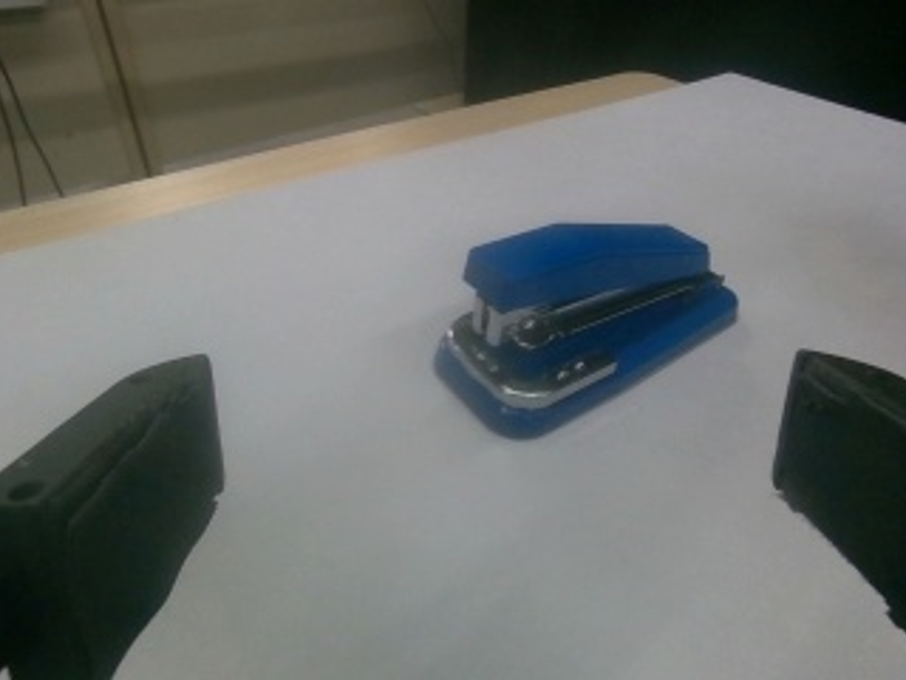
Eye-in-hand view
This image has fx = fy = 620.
What is the real-world size of the blue stapler at column 604, row 296 at its longest? -> approx. 11.6 cm
Let me know the depth of the blue stapler at column 604, row 296. -> approx. 23.2 cm
